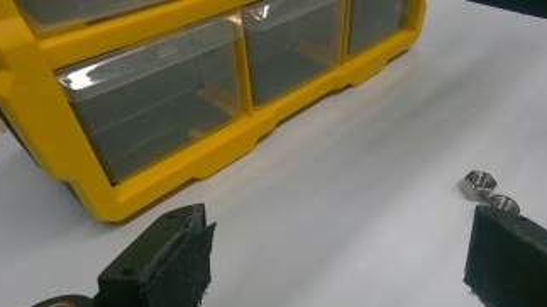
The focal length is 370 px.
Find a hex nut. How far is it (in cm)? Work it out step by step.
Location: (476, 185)
Edge pixels: (466, 197), (489, 174)
Apparent span = √((489 − 466)² + (197 − 174)²) = 33 px
Physical span ≈ 2.3 cm
Depth = focal length × physical span / apparent span = 370 × 2.3 / 33 = 25.8 cm
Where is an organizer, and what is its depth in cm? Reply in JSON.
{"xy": [143, 94], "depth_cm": 22.2}
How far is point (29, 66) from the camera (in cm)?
16.3
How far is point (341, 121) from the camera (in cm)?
33.7
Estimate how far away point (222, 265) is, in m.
0.231
